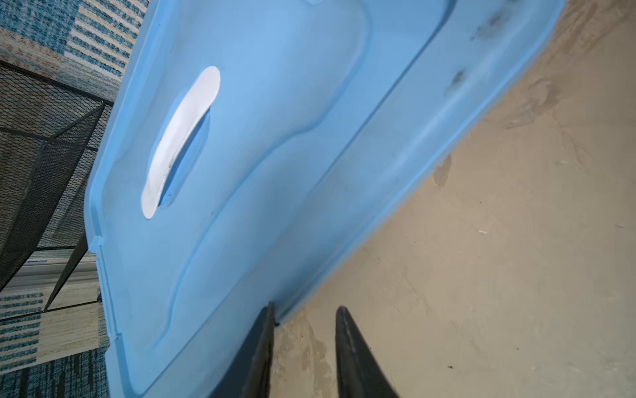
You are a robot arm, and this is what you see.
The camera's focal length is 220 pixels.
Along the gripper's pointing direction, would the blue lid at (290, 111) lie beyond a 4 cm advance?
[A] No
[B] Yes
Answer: B
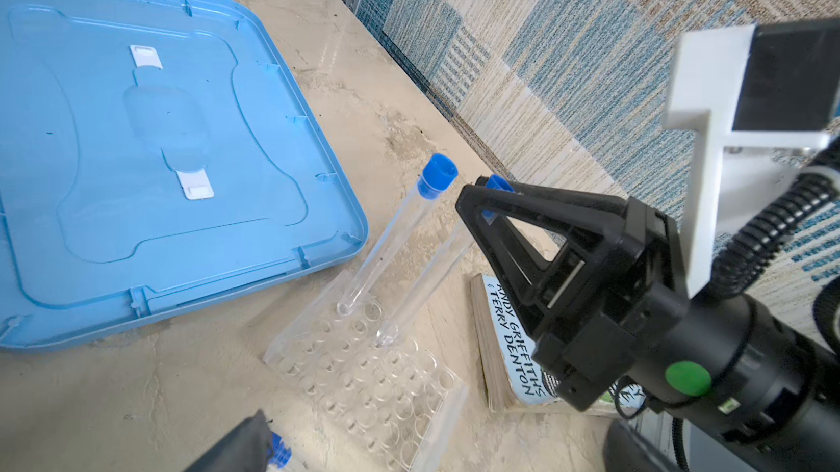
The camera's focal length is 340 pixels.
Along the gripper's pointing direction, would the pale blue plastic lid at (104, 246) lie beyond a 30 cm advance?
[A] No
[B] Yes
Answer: A
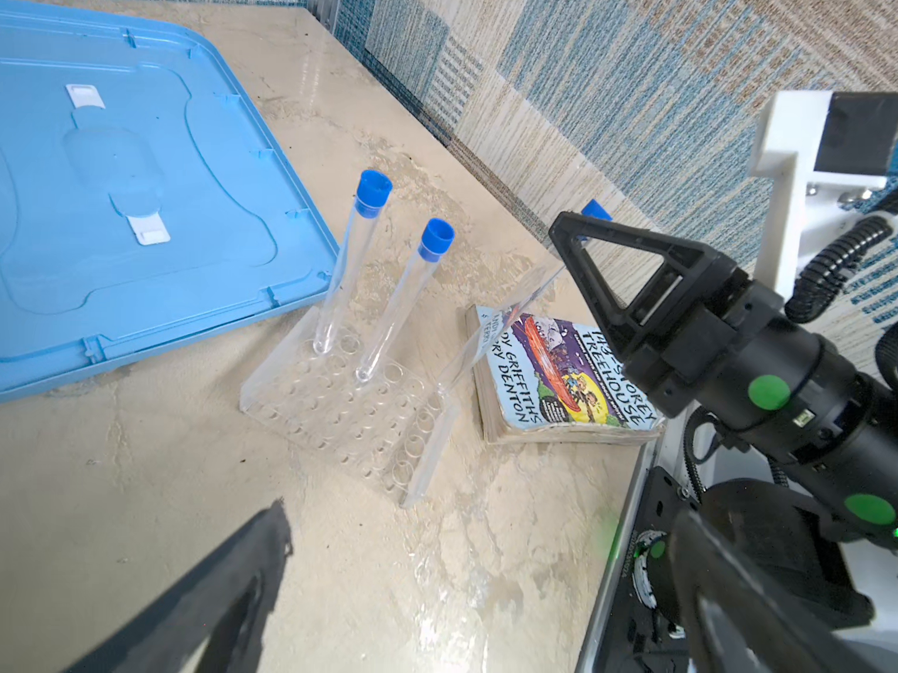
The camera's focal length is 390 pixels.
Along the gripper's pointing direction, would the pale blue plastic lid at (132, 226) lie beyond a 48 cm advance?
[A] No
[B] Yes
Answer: A
